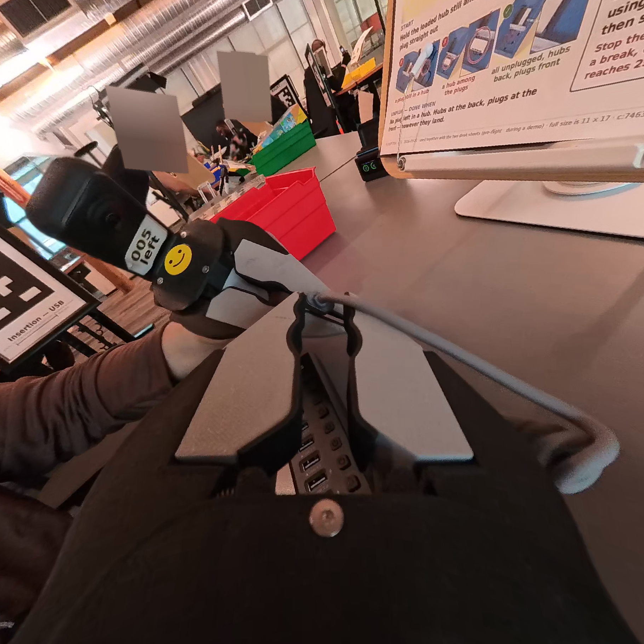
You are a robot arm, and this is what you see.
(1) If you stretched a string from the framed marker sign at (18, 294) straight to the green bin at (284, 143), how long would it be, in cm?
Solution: 102.8
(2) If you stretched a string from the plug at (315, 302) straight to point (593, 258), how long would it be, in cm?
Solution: 22.0
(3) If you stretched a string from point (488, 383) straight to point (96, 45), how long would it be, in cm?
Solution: 735.6
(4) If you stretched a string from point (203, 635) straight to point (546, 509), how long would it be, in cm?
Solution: 6.1
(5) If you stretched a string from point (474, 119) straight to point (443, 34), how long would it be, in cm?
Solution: 8.5
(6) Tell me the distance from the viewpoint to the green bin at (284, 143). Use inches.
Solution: 47.4
